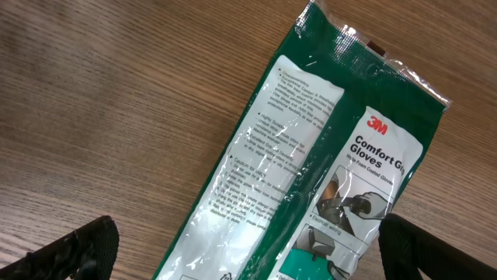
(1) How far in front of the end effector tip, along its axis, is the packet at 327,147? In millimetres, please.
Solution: 85 millimetres ahead.
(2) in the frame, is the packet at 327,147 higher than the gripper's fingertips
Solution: Yes.
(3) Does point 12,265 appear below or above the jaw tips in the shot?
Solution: In the shot, point 12,265 is below the jaw tips.
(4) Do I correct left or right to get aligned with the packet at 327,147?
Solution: It's right for the packet at 327,147.
